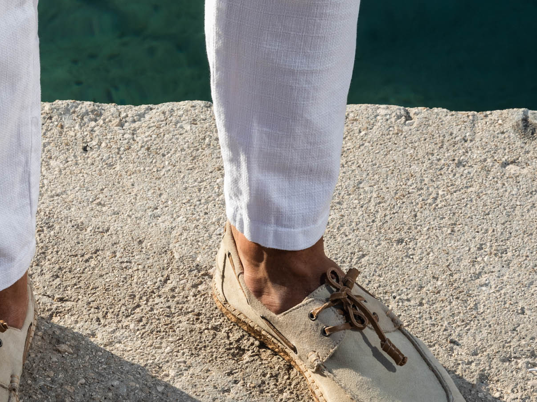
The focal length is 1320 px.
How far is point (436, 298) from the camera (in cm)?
119.6
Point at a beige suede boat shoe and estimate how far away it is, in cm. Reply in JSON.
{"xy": [359, 370], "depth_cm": 106.2}
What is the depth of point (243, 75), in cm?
102.2
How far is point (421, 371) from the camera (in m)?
1.068
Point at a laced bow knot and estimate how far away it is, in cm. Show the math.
Position in the image: (354, 310)
Opposite edges: (324, 274), (400, 364)
Size in the image = sqrt((400 - 324)**2 + (364 - 274)**2) = 118 px
Physical size ~ 9.6 cm
Depth = focal length * physical size / size in the image = 1320 * 9.6 / 118 = 107.4 cm
